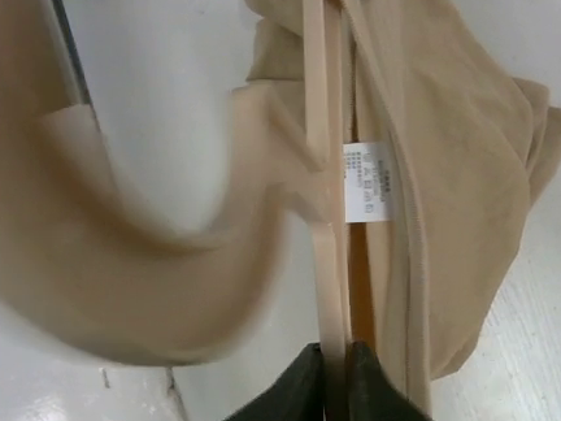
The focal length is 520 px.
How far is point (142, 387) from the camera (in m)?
0.441
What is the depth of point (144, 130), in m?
0.448
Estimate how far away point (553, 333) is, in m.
0.435
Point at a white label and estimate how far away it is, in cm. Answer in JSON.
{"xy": [368, 183], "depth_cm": 20.3}
